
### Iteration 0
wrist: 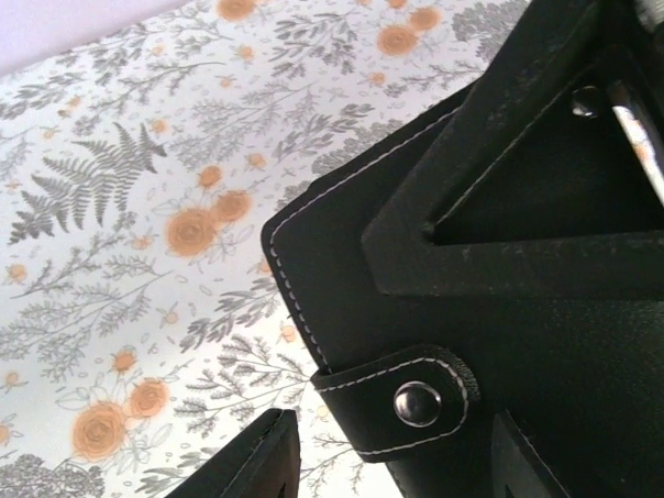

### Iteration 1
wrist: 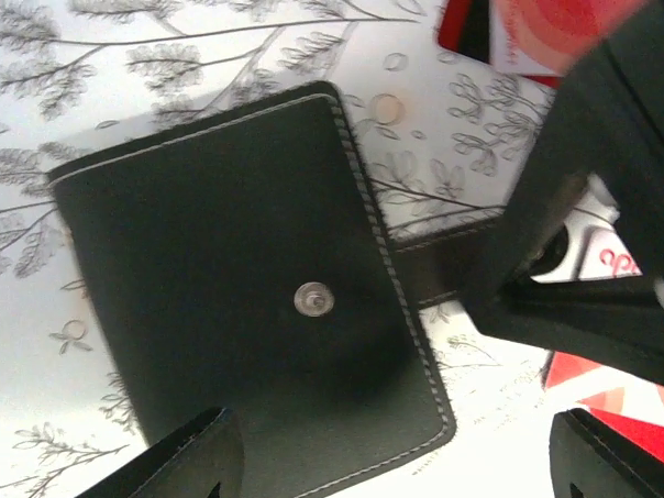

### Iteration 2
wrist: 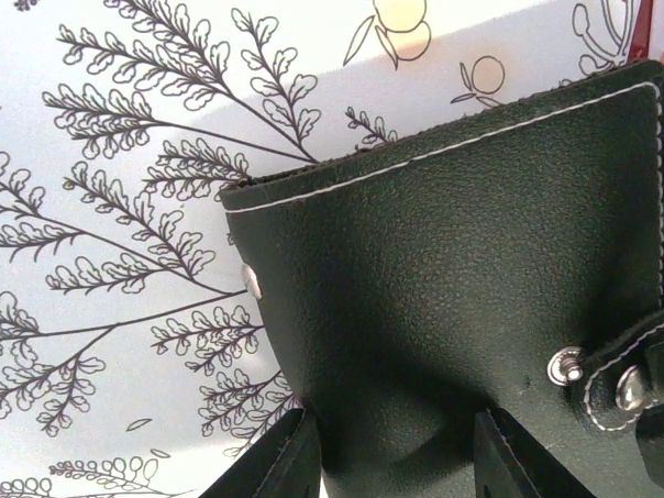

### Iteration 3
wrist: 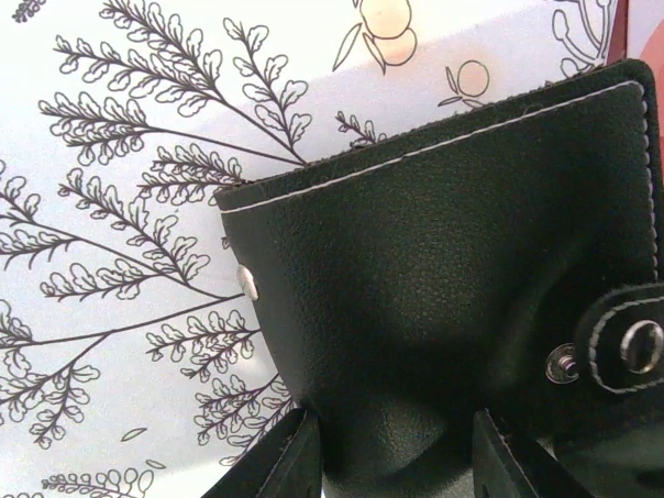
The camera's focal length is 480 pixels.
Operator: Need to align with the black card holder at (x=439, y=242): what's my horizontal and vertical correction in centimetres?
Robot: 0.6 centimetres to the right and 4.1 centimetres up.
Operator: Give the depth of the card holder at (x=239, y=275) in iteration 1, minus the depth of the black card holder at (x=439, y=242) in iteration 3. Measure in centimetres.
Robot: 4.4 centimetres.
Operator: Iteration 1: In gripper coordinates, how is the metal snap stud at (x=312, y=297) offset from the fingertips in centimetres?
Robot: 2.3 centimetres to the left, 1.0 centimetres up and 3.8 centimetres forward.
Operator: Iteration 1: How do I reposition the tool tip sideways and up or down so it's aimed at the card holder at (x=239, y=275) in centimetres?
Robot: 4.1 centimetres to the left and 1.6 centimetres up.
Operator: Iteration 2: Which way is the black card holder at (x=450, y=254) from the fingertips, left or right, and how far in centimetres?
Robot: 0.8 centimetres to the right.
